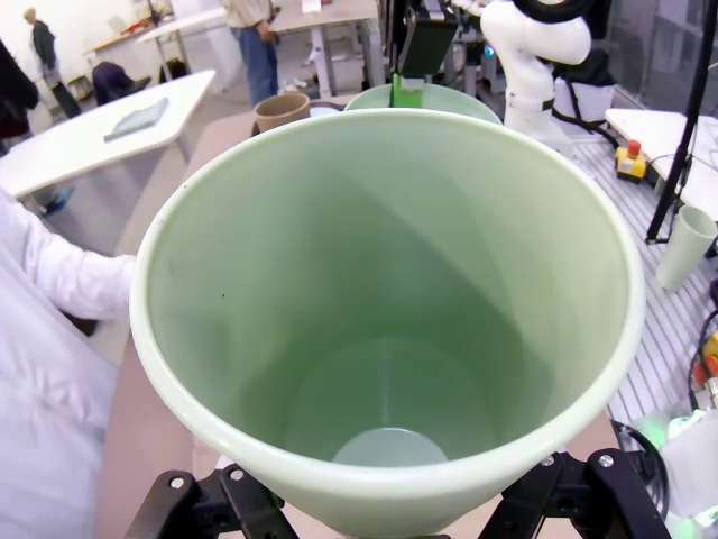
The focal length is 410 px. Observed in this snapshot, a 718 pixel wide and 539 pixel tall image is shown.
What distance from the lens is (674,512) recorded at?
355 mm

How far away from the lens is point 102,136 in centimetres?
111.9

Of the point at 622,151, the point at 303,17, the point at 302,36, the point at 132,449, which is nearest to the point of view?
the point at 132,449

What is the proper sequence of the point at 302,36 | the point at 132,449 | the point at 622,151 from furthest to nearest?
1. the point at 302,36
2. the point at 622,151
3. the point at 132,449

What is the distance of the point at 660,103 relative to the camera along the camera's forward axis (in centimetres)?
248.1

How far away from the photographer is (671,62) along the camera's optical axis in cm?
257.3

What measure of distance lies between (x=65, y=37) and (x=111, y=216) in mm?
3486

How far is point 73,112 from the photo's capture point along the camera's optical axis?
140.73 inches

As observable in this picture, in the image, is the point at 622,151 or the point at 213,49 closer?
the point at 622,151

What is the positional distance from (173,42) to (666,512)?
4494mm

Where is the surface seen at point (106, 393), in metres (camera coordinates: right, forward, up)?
(-0.360, 0.486, -0.167)

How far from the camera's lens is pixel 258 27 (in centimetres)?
210.4

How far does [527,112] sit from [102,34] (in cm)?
522.9

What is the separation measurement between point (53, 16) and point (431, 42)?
5.685 metres

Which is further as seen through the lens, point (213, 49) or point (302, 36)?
point (302, 36)

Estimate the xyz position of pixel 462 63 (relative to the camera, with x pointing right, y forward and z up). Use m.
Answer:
(0.642, 2.243, 1.316)

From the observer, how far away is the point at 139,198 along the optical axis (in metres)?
2.440

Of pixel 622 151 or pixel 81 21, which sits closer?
pixel 622 151

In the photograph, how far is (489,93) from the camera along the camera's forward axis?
2.916 m

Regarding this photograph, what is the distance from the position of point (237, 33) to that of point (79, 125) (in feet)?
4.561

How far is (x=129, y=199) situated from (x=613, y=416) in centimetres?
285.5

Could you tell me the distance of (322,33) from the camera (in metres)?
2.147

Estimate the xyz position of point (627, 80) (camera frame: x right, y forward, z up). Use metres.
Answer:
(2.380, 2.762, 1.732)
